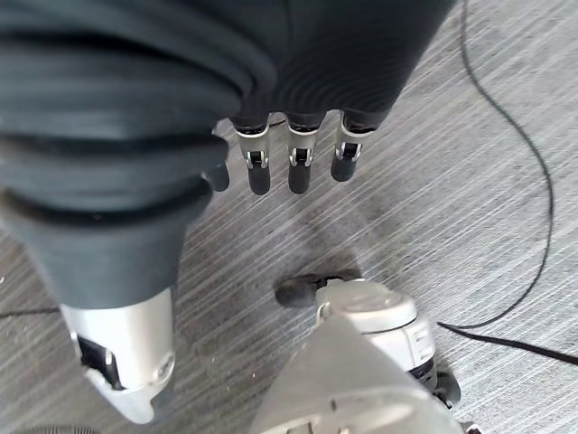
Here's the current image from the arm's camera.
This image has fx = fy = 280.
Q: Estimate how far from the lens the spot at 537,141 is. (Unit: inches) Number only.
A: 21.2
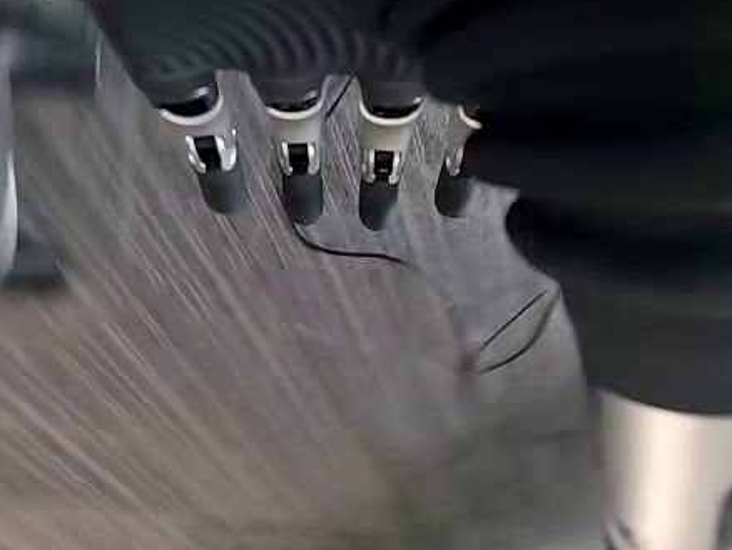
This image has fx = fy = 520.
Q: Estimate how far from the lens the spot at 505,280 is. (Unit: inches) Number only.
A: 36.5
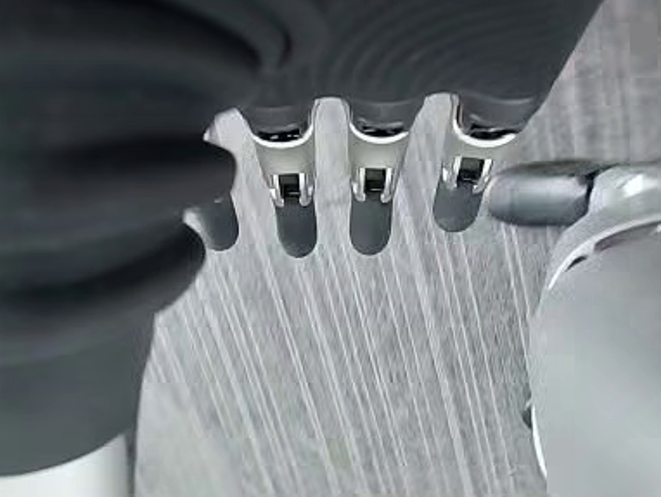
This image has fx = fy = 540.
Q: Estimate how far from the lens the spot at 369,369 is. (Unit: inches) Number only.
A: 28.5
